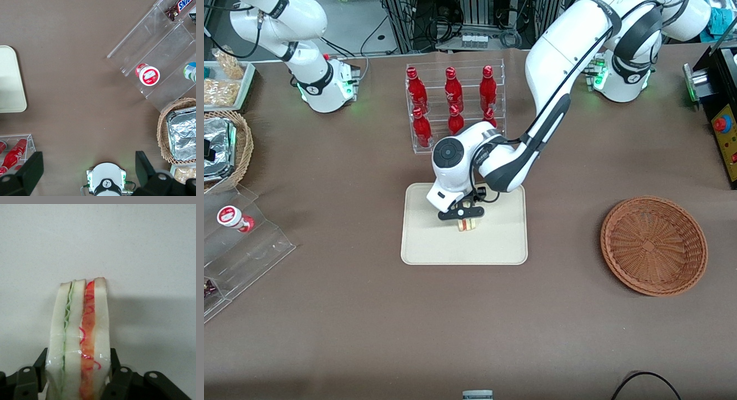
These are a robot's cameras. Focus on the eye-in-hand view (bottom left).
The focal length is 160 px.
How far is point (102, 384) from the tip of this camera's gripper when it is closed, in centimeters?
5.4

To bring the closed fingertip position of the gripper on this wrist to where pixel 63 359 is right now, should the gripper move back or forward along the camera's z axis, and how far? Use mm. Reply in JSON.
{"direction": "back", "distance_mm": 51}

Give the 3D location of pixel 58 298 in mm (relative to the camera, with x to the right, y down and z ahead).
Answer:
(-36, -3, 145)

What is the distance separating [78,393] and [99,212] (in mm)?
159

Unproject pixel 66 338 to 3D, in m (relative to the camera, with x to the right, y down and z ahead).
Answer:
(-0.024, 0.028, 0.118)

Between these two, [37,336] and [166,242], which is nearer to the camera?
[166,242]

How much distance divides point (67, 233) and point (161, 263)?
99 mm

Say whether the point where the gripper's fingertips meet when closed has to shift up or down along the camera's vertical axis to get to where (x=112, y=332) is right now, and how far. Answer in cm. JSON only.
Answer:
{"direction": "up", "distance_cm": 2.1}

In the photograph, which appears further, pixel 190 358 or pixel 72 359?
pixel 190 358

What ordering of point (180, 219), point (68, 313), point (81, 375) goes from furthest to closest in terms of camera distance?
point (180, 219) → point (68, 313) → point (81, 375)

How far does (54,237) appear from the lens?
15.9cm

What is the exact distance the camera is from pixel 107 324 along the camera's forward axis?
12.5cm

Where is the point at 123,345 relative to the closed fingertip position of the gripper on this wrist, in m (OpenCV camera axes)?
(0.047, -0.005, 0.018)

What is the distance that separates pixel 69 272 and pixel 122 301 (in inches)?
2.52

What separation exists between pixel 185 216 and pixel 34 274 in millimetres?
161

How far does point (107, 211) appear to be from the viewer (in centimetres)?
15.4

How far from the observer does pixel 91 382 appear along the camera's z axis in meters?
0.111

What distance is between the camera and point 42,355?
13.6 cm

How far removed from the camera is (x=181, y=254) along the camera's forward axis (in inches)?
6.32

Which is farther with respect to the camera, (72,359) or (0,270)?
(0,270)

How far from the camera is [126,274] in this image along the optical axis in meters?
0.165

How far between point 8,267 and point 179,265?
17.8 centimetres

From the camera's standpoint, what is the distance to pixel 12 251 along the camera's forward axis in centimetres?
16.2

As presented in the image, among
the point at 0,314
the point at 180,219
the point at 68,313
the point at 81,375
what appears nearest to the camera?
the point at 81,375

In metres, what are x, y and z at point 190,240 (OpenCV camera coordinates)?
(0.090, -0.060, 0.158)

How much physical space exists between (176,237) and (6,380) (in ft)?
0.624

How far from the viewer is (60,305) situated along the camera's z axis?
138mm
